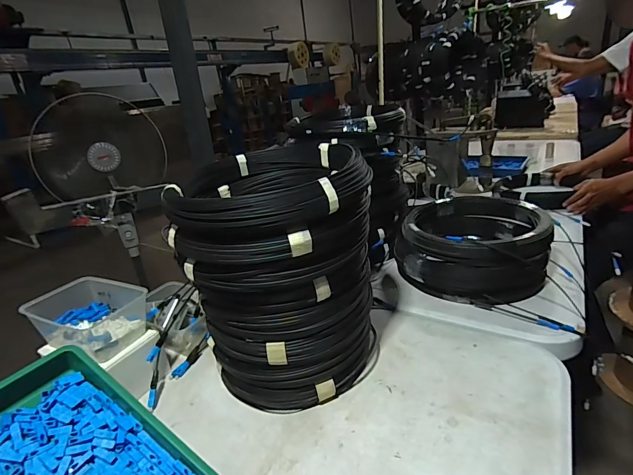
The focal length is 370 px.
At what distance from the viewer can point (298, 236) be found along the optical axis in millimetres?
422

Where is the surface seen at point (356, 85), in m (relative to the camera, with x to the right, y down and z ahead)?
(0.226, -0.856, 2.087)

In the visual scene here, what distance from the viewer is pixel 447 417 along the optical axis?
49.8 cm

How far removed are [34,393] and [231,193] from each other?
383 millimetres

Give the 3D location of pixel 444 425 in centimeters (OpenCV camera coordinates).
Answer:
(16.8, 24.7, 48.7)

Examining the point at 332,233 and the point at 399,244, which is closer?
the point at 332,233

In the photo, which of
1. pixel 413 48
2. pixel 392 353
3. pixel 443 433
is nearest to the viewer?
pixel 443 433

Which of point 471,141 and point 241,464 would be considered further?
point 471,141

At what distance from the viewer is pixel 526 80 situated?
2.252 m

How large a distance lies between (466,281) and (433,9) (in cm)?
181.6

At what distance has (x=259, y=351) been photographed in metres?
0.498

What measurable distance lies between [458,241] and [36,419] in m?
0.688

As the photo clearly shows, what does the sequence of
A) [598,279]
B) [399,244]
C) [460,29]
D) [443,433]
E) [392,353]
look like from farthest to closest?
[460,29], [598,279], [399,244], [392,353], [443,433]

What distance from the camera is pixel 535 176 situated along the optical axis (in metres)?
1.350

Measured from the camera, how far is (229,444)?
496 millimetres

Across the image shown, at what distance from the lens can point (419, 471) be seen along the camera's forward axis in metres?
0.436

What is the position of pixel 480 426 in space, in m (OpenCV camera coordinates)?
(0.212, 0.244, 0.479)

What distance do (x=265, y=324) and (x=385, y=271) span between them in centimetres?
44.5

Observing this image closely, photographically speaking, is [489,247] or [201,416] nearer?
[201,416]

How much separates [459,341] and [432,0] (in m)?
1.952

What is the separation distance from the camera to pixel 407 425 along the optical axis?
496mm

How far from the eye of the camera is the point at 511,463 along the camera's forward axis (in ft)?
1.414

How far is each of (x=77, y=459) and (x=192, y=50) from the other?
73.3 centimetres
